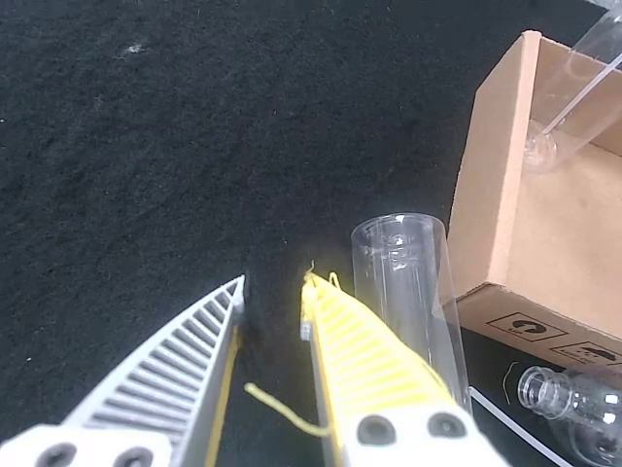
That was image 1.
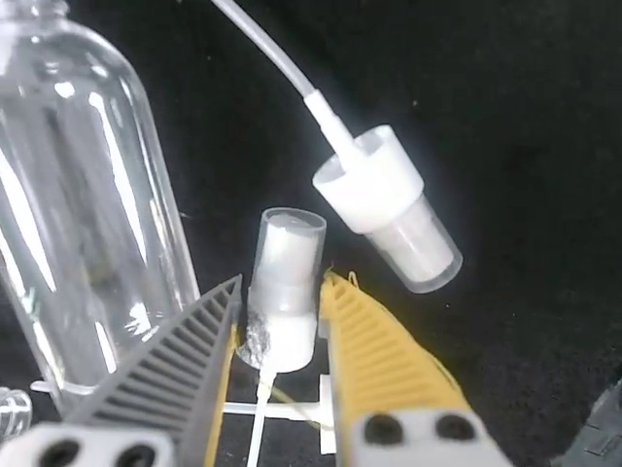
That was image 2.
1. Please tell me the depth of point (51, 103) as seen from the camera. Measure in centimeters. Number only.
11.2
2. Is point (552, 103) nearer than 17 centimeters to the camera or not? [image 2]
yes
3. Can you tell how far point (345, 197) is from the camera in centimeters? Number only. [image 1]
23.1
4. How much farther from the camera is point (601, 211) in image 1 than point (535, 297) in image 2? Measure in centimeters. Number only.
12.2
